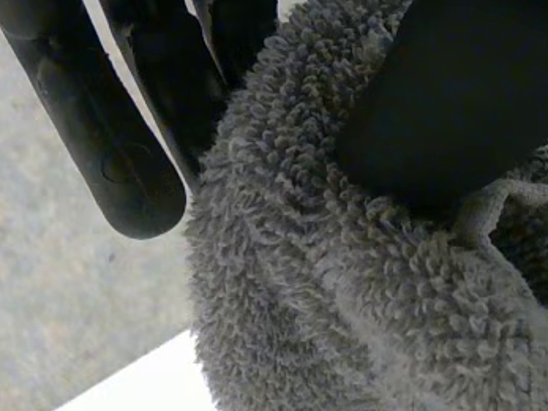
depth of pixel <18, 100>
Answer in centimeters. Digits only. 56.1
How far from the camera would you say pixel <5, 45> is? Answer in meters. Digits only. 0.555
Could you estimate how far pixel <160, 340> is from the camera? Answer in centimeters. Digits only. 61.7
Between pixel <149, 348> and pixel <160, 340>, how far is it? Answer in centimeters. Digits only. 1.3
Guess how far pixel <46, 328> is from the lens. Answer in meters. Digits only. 0.587
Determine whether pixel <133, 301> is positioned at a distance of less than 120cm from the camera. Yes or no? yes
